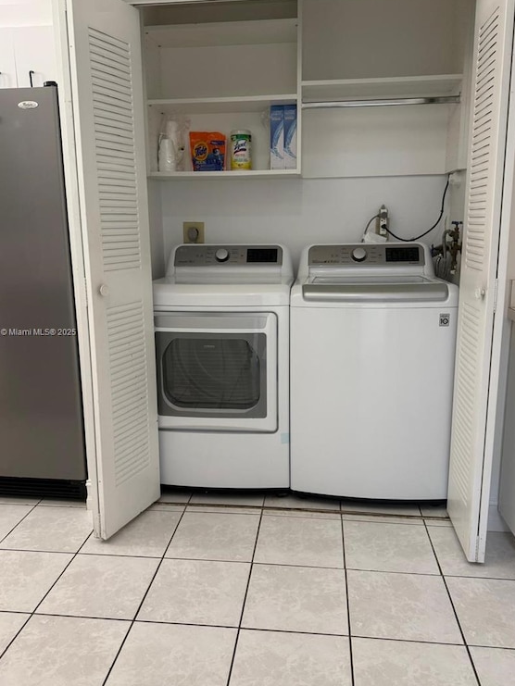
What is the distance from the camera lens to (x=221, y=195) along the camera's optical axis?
2.90 meters

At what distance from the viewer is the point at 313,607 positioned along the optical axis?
181 centimetres

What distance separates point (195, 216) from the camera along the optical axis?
116 inches

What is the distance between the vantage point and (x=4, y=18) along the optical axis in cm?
267

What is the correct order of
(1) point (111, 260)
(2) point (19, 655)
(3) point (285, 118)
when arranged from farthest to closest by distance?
(3) point (285, 118), (1) point (111, 260), (2) point (19, 655)

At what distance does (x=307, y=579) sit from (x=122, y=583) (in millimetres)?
634

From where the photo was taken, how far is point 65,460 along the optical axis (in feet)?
8.09

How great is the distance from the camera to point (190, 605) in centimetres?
183

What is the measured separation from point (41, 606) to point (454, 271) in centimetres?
204

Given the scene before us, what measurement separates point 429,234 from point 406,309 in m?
0.79

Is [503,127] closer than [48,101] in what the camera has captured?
Yes

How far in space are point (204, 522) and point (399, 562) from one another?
787mm

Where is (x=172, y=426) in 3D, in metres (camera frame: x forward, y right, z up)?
(2.47, -0.37, -0.37)

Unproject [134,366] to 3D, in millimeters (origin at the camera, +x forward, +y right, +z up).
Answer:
(2259, -495, -93)

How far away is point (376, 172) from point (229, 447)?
1.52m

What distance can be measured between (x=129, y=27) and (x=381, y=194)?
4.60 feet

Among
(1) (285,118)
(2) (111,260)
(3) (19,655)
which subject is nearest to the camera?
(3) (19,655)

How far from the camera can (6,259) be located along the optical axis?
2287mm

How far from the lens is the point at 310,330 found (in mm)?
2271

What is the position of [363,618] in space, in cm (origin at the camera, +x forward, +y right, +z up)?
(176, 33, -85)

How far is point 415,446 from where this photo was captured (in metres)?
2.32

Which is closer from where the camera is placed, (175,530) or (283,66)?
(175,530)

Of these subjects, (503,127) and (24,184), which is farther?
(24,184)
